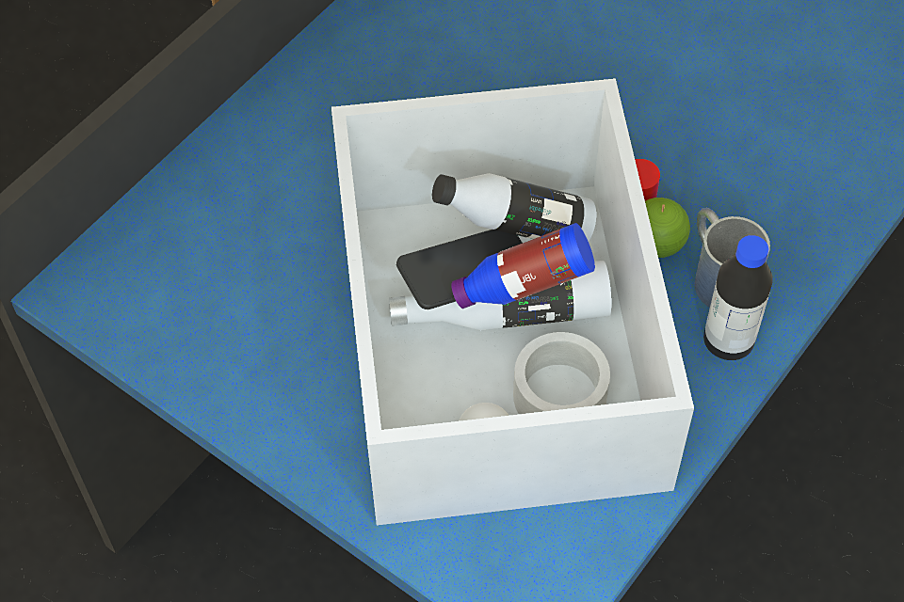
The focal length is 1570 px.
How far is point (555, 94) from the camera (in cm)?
164.5
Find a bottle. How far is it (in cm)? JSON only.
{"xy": [527, 268], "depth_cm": 154.2}
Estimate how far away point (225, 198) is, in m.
1.786
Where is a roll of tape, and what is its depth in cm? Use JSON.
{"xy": [559, 355], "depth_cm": 164.4}
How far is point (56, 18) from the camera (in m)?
2.826
